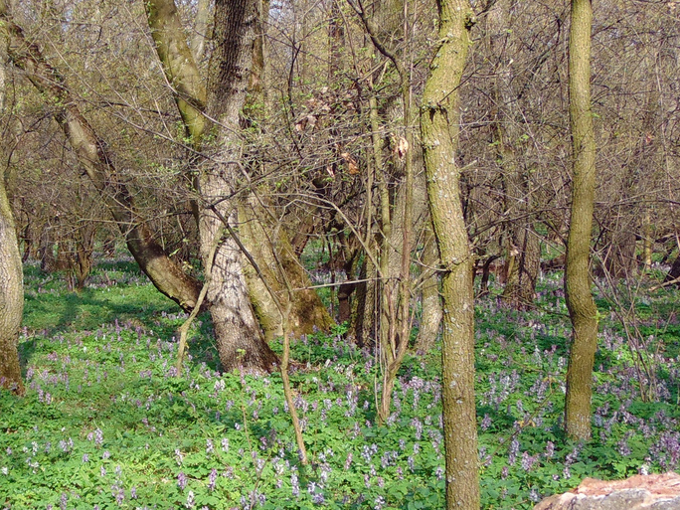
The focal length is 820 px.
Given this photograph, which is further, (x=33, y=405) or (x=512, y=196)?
(x=512, y=196)

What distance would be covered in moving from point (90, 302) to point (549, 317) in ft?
30.8

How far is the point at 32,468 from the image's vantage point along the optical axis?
254 inches

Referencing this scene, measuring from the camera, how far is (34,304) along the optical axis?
1651 cm

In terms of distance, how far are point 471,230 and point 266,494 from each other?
6.77m

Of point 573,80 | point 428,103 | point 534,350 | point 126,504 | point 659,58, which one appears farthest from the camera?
point 659,58

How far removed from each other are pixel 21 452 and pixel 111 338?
5585 mm

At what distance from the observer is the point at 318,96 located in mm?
9608

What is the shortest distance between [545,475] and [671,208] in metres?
6.31

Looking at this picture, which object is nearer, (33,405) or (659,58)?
(33,405)

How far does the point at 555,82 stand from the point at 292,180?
5.24m

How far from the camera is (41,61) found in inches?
462

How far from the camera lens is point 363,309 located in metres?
11.7

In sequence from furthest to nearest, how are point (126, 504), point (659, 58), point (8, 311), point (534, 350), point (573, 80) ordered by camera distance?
1. point (659, 58)
2. point (534, 350)
3. point (8, 311)
4. point (573, 80)
5. point (126, 504)

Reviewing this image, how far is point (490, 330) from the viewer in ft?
43.4

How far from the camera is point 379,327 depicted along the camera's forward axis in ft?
27.4

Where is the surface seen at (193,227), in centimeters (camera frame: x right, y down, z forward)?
(-280, -52, 1537)

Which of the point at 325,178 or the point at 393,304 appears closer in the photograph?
the point at 393,304

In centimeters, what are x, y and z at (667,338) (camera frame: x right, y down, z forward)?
(459, 129, 1308)

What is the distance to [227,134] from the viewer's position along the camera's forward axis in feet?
33.6

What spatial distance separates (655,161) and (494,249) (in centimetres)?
334

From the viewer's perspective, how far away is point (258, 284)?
34.9 feet

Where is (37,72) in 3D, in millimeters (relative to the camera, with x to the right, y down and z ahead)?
(-4453, -2710, 11696)
